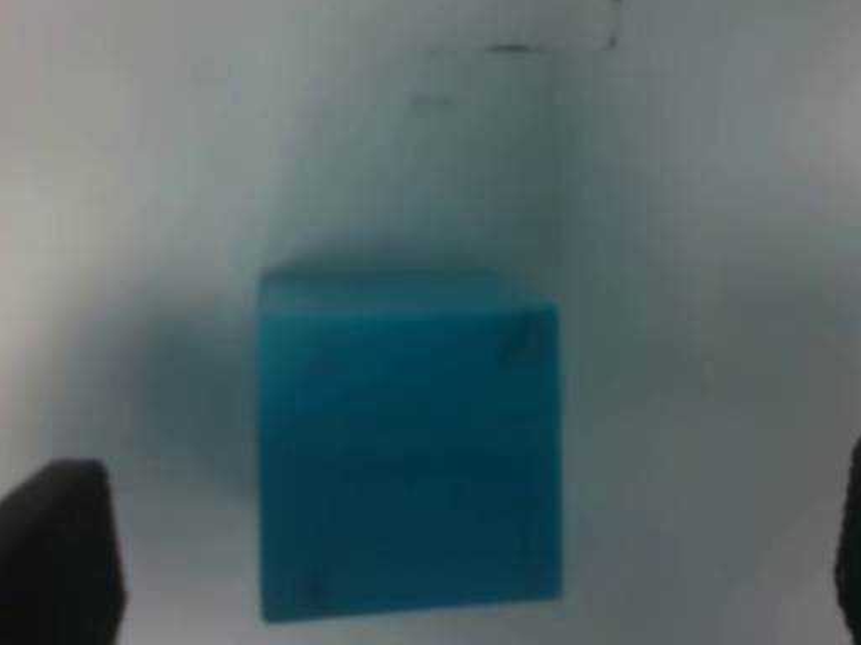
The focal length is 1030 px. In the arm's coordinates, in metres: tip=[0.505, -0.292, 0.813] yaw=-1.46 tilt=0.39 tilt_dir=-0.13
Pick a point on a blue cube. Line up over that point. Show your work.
Blue cube: pixel (407, 443)
Going straight down, the gripper lands at: (448, 484)
Error right in the image ≈ -0.004 m
Error up in the image ≈ 0.006 m
Image right, in the arm's axes = (cos(yaw), sin(yaw)) = (cos(-1.46), sin(-1.46)) = (0.111, -0.994)
Image up, in the arm's axes = (-sin(yaw), cos(yaw)) = (0.994, 0.111)
Move = error right × image right + error up × image up = -0.004 × (0.111, -0.994) + 0.006 × (0.994, 0.111) = (0.006, 0.005) m
New position = tip + move = (0.505, -0.292) + (0.006, 0.005) = (0.511, -0.287) m
Length of the move = √(0.006² + 0.005²) = 0.008 m
Lined up before the move (within 0.02 m)? 0.008 < 0.02, so yes
